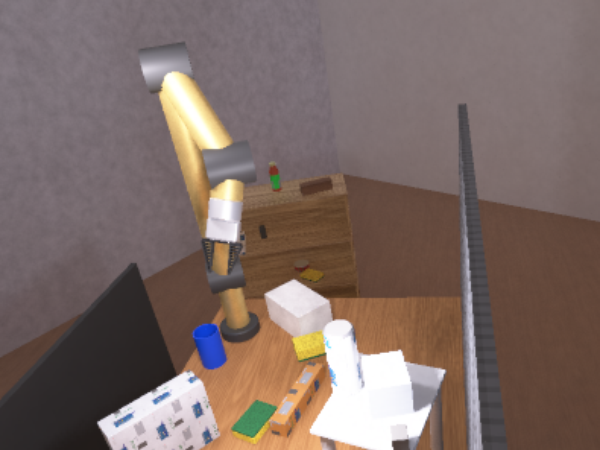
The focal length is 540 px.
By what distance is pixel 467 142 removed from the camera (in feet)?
3.561

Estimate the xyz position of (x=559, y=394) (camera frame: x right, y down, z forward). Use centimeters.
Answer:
(111.9, 72.8, 221.0)

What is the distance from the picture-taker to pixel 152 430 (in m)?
1.120

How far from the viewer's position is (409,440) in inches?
32.10

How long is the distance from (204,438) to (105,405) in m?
0.535

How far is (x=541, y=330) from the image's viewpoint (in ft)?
8.533

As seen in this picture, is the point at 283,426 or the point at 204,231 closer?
the point at 283,426

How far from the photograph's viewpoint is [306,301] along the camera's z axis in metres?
1.519

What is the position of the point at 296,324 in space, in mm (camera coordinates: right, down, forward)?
(-8, 275, 1478)

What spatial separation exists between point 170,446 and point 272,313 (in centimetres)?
52.9

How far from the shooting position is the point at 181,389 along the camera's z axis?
1.153m

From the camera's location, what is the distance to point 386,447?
0.810 metres

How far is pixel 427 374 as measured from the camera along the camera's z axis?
0.940m

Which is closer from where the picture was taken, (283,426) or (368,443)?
(368,443)

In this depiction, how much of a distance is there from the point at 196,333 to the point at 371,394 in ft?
2.425

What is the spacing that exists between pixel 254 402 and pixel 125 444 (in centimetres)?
31.1
